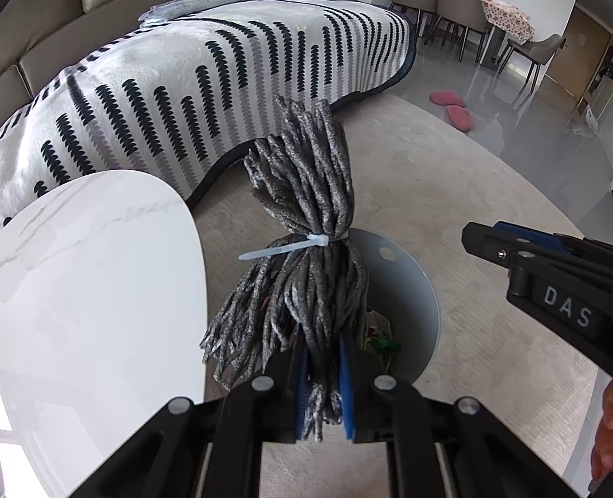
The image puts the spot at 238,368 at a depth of 114mm.
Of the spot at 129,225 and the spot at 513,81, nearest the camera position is the spot at 129,225.
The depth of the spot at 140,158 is 454mm.
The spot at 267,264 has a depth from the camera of 130mm.
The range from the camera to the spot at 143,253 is 184mm.
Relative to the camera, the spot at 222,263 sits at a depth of 627mm.
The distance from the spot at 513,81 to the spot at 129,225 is 3417mm.
